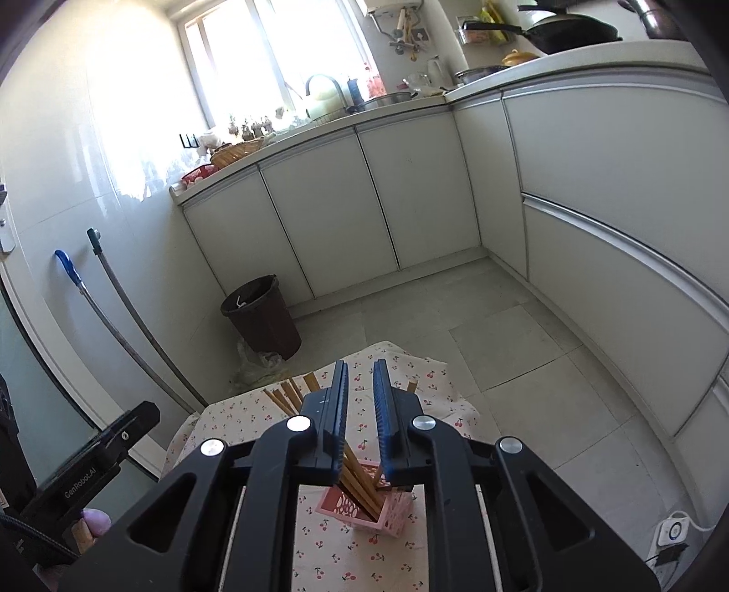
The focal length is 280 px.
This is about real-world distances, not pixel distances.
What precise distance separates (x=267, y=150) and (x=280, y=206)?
0.24 m

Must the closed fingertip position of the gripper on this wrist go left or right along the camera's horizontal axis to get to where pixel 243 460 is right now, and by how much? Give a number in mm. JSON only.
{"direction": "left", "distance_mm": 34}

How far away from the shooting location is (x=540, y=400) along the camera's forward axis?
587 millimetres

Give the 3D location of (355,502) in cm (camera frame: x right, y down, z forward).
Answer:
(-0.5, 23.3, 26.3)

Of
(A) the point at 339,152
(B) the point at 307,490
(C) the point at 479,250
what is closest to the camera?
(B) the point at 307,490

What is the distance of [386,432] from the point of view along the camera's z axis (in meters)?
0.08

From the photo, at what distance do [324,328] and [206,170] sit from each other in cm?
90.3

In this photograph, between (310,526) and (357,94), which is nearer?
(310,526)

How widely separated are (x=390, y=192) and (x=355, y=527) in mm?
1074

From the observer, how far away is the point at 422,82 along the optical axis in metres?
1.11

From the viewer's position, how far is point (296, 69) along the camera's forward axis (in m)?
1.21

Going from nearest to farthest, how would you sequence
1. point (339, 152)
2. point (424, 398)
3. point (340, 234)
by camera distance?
1. point (424, 398)
2. point (339, 152)
3. point (340, 234)

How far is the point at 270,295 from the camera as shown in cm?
99.0

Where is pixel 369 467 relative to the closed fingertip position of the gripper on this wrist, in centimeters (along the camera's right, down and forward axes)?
(1.0, 15.1, 14.7)

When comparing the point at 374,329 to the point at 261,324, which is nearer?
the point at 261,324

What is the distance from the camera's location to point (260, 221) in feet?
3.51

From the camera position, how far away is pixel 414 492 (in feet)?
1.01

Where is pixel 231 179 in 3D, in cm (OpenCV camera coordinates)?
(-51.3, -48.9, 97.1)

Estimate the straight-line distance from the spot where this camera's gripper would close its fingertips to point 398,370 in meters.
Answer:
0.39

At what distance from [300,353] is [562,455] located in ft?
3.23

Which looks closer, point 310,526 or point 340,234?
point 310,526

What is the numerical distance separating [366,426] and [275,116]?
163.1 cm

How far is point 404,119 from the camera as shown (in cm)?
91.2

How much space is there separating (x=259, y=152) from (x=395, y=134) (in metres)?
0.53

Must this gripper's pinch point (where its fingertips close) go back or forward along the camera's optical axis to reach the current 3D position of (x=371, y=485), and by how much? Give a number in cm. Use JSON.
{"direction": "forward", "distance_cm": 14.0}

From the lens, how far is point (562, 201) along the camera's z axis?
530 millimetres

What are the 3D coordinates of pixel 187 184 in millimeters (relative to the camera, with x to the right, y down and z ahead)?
(-783, -530, 1022)
